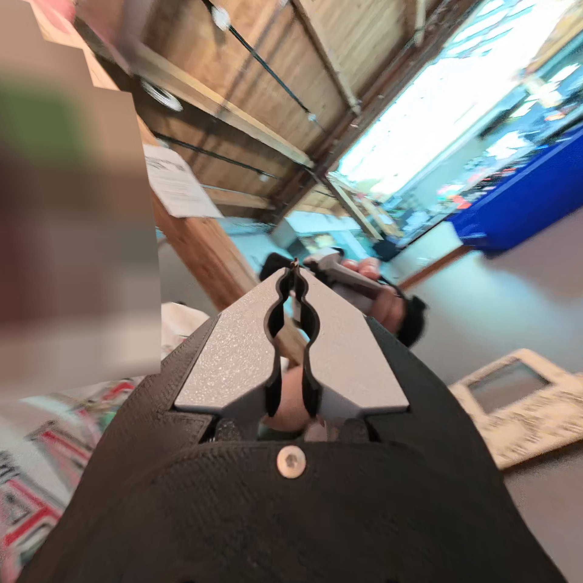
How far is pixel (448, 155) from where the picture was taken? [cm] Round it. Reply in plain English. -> I'd estimate 492 cm.
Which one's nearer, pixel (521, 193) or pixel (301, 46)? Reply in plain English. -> Pixel (521, 193) is closest.
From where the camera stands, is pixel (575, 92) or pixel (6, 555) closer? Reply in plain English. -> Pixel (6, 555) is nearer.
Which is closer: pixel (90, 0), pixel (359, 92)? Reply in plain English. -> Pixel (90, 0) is closer.
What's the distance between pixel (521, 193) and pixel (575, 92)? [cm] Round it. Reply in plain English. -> About 568 cm, straight-line.
